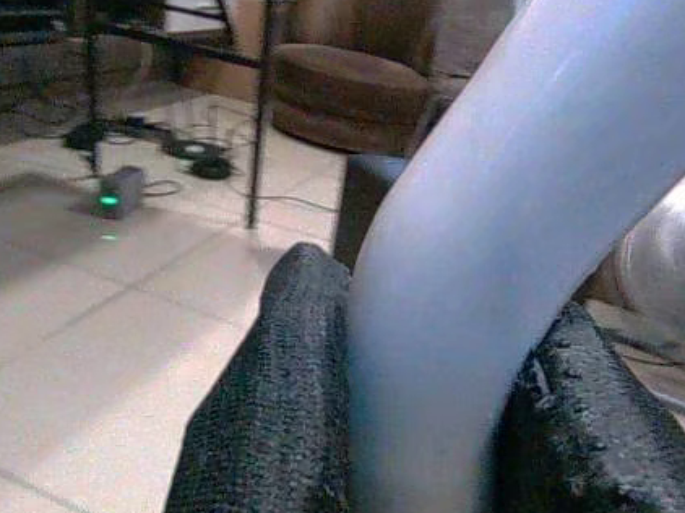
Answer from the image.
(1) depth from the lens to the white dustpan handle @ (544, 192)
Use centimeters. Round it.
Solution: About 6 cm.
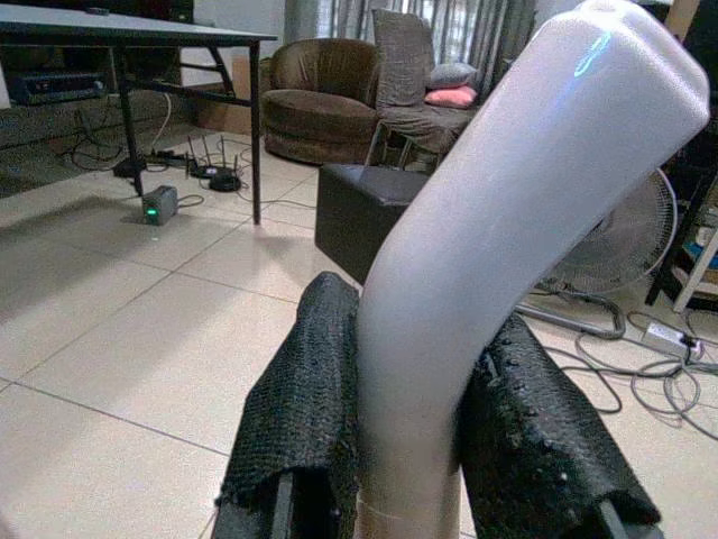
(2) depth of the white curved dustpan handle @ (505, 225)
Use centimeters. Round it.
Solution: About 6 cm.
